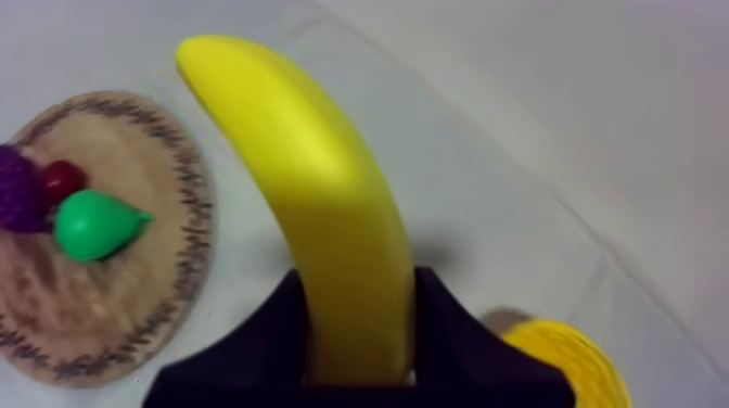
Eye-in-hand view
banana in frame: yes
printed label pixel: no printed label in this image
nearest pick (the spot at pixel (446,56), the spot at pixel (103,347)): the spot at pixel (103,347)
